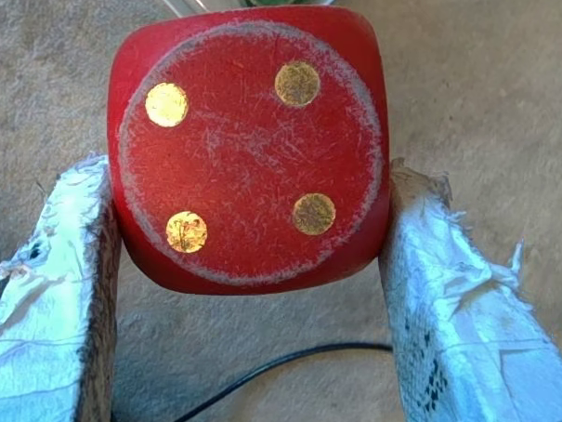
**How far apart are the spot at (x=302, y=406) and the spot at (x=326, y=369) in real space, point to point? A rough figure will do. Tell me briefly.**
distance from the spot at (x=302, y=406) to the spot at (x=326, y=369) is roughly 2 in

**Looking at this photo, what's the depth of the spot at (x=536, y=290)? A rough figure will do. Tell me briefly.**
The estimated depth of the spot at (x=536, y=290) from the camera is 23 in.

**What distance separates the spot at (x=364, y=1) from the camera? A rough figure will do. Tell me briefly.**
The z-distance from the camera to the spot at (x=364, y=1) is 19 in.

**How far back from the lens is the spot at (x=32, y=163)? A rough figure will do. Tell me briefly.**
The camera sees the spot at (x=32, y=163) at a depth of 19 in.

**Determine whether the spot at (x=326, y=369) is positioned at a distance of less than 30 in from the camera. (Y/N)**
Y.

**Camera distance of the spot at (x=302, y=406)? A rough figure will do. Tell me briefly.**
From the lens, the spot at (x=302, y=406) is about 23 in away.

**Depth reading at the spot at (x=267, y=377)? A rough figure will do. Tell me briefly.**
The estimated depth of the spot at (x=267, y=377) from the camera is 22 in.

**How far back from the lens is the spot at (x=488, y=206)? A rough figure will do. Tell me briefly.**
The depth of the spot at (x=488, y=206) is 21 in.

